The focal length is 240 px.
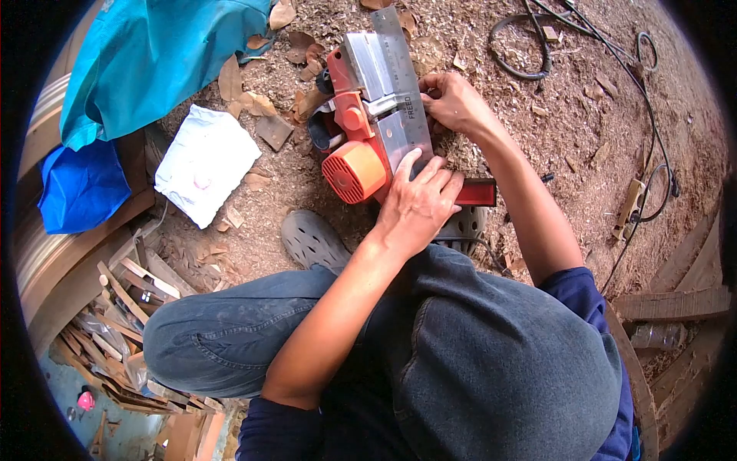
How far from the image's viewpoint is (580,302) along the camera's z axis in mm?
187

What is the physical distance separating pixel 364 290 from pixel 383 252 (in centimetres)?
5.1

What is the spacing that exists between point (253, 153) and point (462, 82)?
0.39 m

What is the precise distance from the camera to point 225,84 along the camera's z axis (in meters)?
0.31

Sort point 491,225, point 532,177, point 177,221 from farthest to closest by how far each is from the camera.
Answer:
point 177,221 > point 491,225 > point 532,177

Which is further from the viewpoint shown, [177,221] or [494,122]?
[177,221]

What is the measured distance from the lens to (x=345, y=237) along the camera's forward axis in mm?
489

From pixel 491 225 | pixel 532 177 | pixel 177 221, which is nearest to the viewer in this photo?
pixel 532 177

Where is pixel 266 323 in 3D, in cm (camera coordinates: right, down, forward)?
(-16.5, 13.8, 30.7)

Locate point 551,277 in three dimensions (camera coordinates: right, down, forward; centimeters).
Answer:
(23.3, 6.2, 25.0)

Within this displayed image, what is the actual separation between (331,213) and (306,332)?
0.27 metres

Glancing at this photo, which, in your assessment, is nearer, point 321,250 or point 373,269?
point 373,269

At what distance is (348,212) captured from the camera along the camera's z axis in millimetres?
467

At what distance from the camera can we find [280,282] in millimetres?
364

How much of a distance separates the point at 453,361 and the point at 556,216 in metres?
0.24

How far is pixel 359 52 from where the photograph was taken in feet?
0.71

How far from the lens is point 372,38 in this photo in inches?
9.14

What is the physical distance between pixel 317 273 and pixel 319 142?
0.23 metres

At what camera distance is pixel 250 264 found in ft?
1.97

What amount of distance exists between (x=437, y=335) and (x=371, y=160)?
21.8 centimetres

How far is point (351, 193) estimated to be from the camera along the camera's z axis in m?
0.29

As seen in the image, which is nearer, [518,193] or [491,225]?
[518,193]

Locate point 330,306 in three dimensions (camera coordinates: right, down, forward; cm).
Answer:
(-5.7, 9.1, 27.3)
